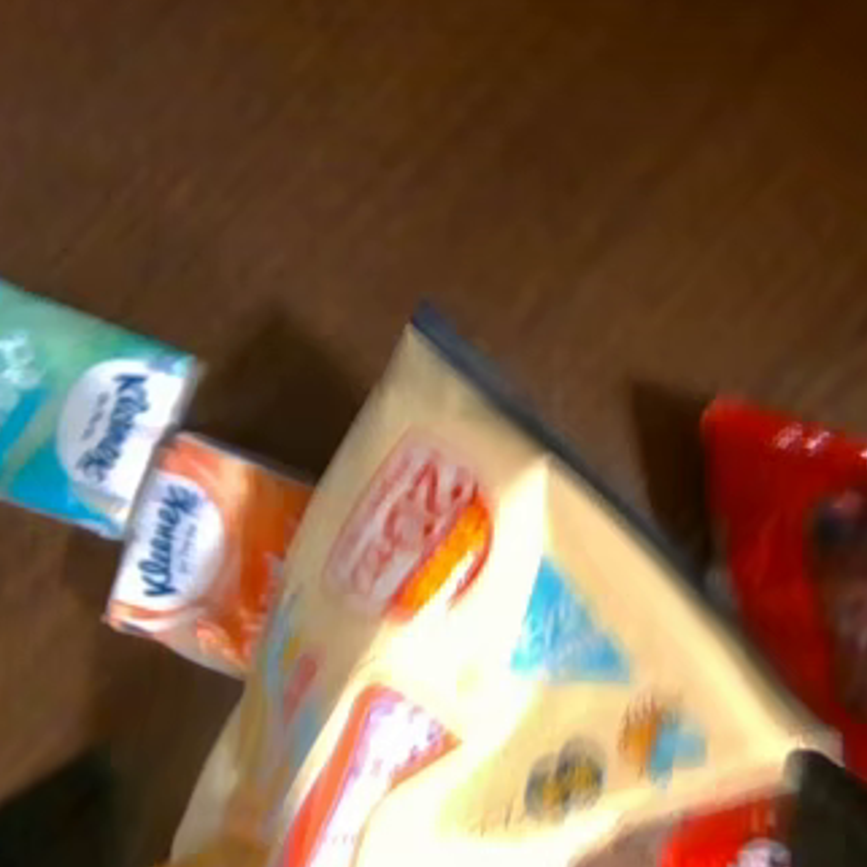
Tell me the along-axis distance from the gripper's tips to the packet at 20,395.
13.7 centimeters.

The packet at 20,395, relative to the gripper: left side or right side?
Left.

